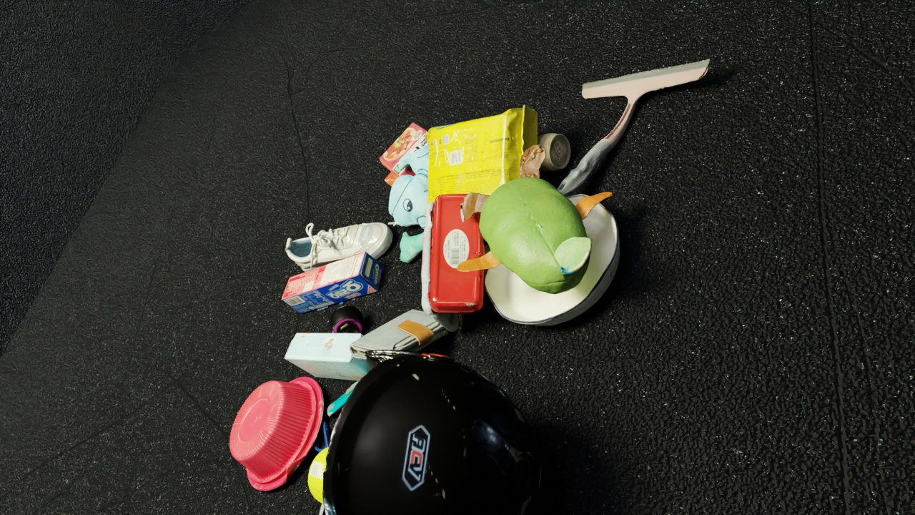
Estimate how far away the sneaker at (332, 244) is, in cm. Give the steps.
Opposite edges: (285, 250), (392, 231)
Real size across the line of sight ~ 20.7 cm
Apparent size = sqrt((392 - 285)**2 + (250 - 231)**2) = 109 px
Focal length ~ 660 px
Depth = focal length * real size / apparent size = 660 * 20.7 / 109 = 125.3 cm
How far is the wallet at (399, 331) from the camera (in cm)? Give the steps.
Opposite edges: (354, 357), (433, 314)
Real size across the line of sight ~ 13.3 cm
Apparent size = sqrt((433 - 354)**2 + (357 - 314)**2) = 90 px
Depth = focal length * real size / apparent size = 660 * 13.3 / 90 = 97.5 cm
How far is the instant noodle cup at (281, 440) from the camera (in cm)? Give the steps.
Opposite edges: (317, 382), (250, 484)
Real size across the line of sight ~ 19.8 cm
Apparent size = sqrt((317 - 250)**2 + (484 - 382)**2) = 122 px
Depth = focal length * real size / apparent size = 660 * 19.8 / 122 = 107.1 cm
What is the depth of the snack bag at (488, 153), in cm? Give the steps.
Opposite edges: (428, 168), (538, 141)
Real size across the line of sight ~ 18.2 cm
Apparent size = sqrt((538 - 428)**2 + (168 - 141)**2) = 113 px
Depth = focal length * real size / apparent size = 660 * 18.2 / 113 = 106.3 cm
